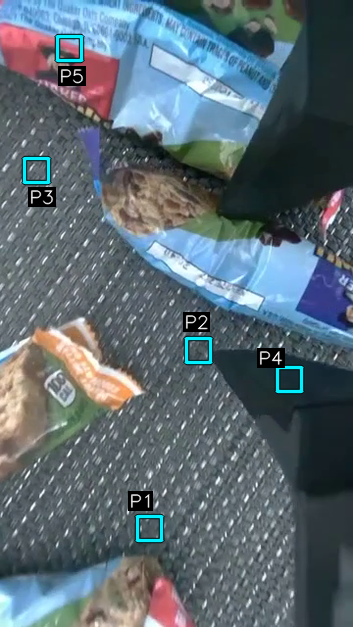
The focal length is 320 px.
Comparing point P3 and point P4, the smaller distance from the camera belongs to point P4.
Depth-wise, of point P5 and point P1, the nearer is point P5.
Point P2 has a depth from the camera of 115mm.
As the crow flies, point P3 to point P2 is 83mm.
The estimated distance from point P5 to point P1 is 154mm.
